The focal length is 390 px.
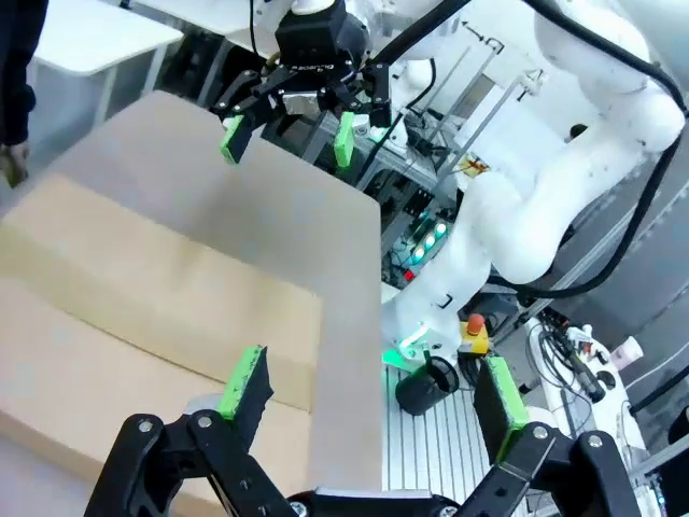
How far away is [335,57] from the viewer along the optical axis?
0.986ft

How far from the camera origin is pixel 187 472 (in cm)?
9.1

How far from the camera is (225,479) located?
0.245 feet

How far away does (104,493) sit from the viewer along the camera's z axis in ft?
0.211

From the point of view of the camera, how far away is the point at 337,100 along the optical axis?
307 mm

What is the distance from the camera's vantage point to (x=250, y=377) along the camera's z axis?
0.388ft

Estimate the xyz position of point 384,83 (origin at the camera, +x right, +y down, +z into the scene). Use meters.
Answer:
(0.028, -0.166, 0.303)

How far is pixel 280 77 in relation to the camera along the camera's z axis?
31.0 cm

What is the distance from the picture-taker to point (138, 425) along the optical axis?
0.283 feet

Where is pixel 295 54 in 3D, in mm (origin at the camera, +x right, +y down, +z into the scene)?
(-50, -198, 303)

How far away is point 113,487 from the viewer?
2.62 inches
